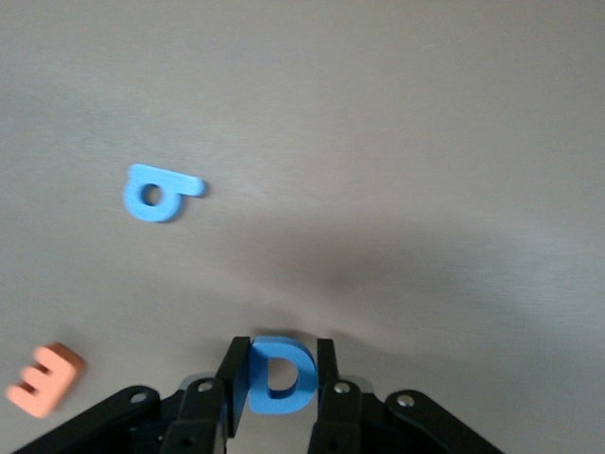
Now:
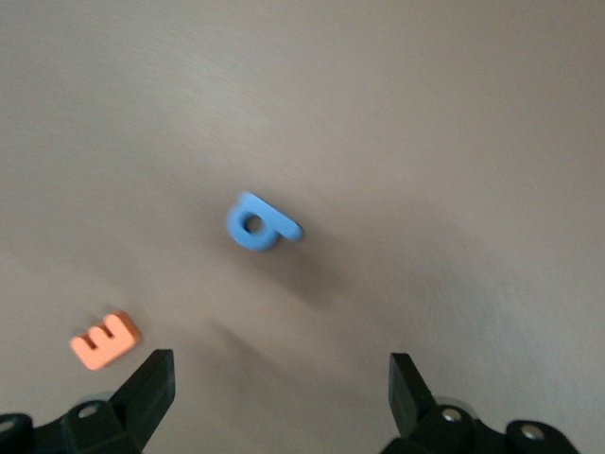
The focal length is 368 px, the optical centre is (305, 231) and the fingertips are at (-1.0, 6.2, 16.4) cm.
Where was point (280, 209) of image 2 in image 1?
[177, 170]
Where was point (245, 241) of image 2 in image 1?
[149, 215]
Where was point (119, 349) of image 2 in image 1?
[61, 385]
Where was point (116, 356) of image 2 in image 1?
[61, 393]
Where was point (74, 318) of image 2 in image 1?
[4, 366]
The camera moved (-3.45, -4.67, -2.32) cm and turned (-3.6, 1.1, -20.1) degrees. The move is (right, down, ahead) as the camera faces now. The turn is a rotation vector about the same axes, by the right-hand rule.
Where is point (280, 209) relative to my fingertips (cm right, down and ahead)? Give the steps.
Match in image 1: (177, 170)
Lens distortion: small
With the camera's turn undone = (177, 170) rotated by (3.6, -1.1, 20.1) degrees = (201, 103)
Shift in y = 103 − 209 = -106 px
Pixels from centre = 103 − 231 = -128 px
Depth = (focal length × move down − pixels from centre × move ahead) ÷ shift = (368 × (-4.67) − (-128) × (-2.32)) ÷ (-106) = (-1718.56 − 296.96) ÷ (-106) = -2015.52 ÷ (-106) = 19.0 cm
Right of the camera = (x − centre x) × depth ÷ focal length = (280 − 305) × 19.0 ÷ 368 = -1.3 cm
Down from the camera = (y − centre y) × depth ÷ focal length = (209 − 231) × 19.0 ÷ 368 = -1.1 cm
From the fingertips = (right, down, depth) − fingertips = (-1.3, -1.1, 19.0) − (-1.0, 6.2, 16.4) = (-0.3, -7.3, 2.6) cm
Between the fingers? no
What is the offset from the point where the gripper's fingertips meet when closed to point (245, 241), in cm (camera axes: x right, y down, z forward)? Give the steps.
Match in image 1: (149, 215)
Lens distortion: small
With the camera's turn undone = (149, 215) rotated by (3.6, -1.1, 20.1) degrees = (159, 137)
Shift in y = 137 − 241 = -104 px
Pixels from centre = 137 − 231 = -94 px
Depth = (focal length × move down − pixels from centre × move ahead) ÷ shift = (368 × (-4.67) − (-94) × (-2.32)) ÷ (-104) = (-1718.56 − 218.08) ÷ (-104) = -1936.64 ÷ (-104) = 18.6 cm
Right of the camera = (x − centre x) × depth ÷ focal length = (245 − 305) × 18.6 ÷ 368 = -3.0 cm
Down from the camera = (y − centre y) × depth ÷ focal length = (241 − 231) × 18.6 ÷ 368 = 0.5 cm
From the fingertips = (right, down, depth) − fingertips = (-3.0, 0.5, 18.6) − (-1.0, 6.2, 16.4) = (-2.0, -5.7, 2.2) cm
Between the fingers? no
